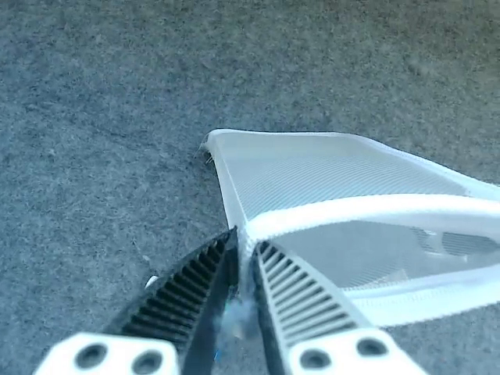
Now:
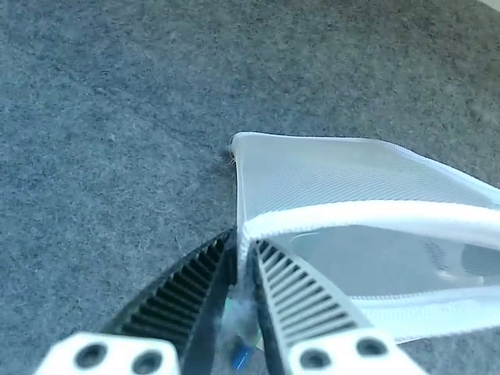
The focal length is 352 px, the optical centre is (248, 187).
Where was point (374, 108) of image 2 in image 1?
[313, 80]
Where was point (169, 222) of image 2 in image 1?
[123, 226]
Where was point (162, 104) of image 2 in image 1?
[97, 110]
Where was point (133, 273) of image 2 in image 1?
[95, 283]
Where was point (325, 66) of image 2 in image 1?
[258, 46]
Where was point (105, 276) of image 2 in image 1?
[67, 291]
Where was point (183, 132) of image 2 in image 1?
[124, 134]
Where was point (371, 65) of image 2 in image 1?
[304, 37]
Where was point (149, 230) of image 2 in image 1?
[105, 238]
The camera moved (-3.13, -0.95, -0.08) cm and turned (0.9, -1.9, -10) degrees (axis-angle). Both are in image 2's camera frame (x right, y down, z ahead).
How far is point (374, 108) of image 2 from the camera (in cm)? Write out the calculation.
Match in image 1: (313, 80)
Lens distortion: small
With the camera's turn undone = (313, 80) rotated by (-0.9, 1.9, 10) degrees = (342, 99)
Disparity in x = 342 - 374 = -32 px
Pixels from centre = 342 - 248 = 94 px
Depth = (focal length · move right - pixels from centre · move ahead) / disparity = (352 · (-3.13) - 94 · (-0.08)) / (-32) = (-1101.76 - (-7.52)) / (-32) = -1094.24 / (-32) = 34.2 cm
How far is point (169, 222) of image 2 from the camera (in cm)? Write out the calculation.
Match in image 1: (123, 226)
Lens distortion: small
With the camera's turn undone = (123, 226) rotated by (-0.9, 1.9, 10) degrees = (131, 210)
Disparity in x = 131 - 169 = -38 px
Pixels from centre = 131 - 248 = -117 px
Depth = (focal length · move right - pixels from centre · move ahead) / disparity = (352 · (-3.13) - (-117) · (-0.08)) / (-38) = (-1101.76 - 9.36) / (-38) = -1111.12 / (-38) = 29.2 cm
